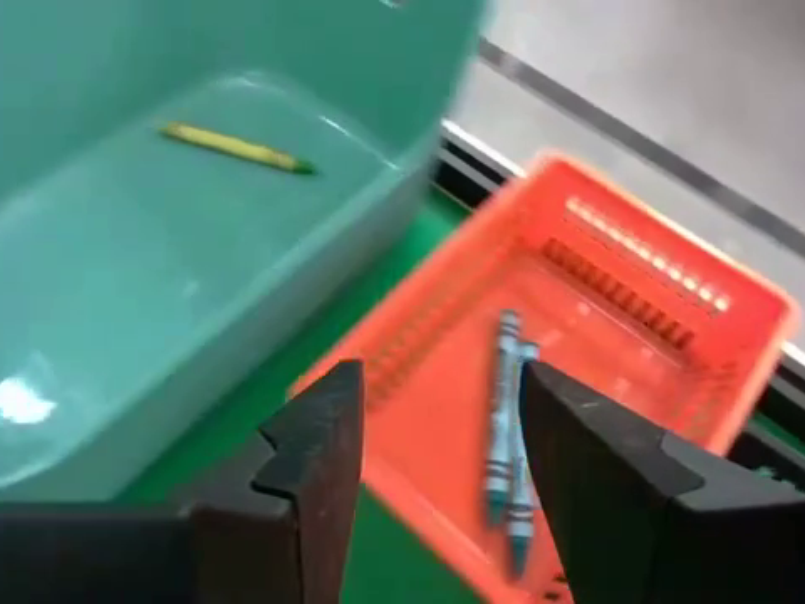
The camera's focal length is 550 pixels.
[request] Q: how far are the fingertips from the big teal bin at (69, 319)?
[reply] 20.7 cm
[request] How far apart are the fingertips and the orange basket at (658, 311)?
[reply] 16.4 cm
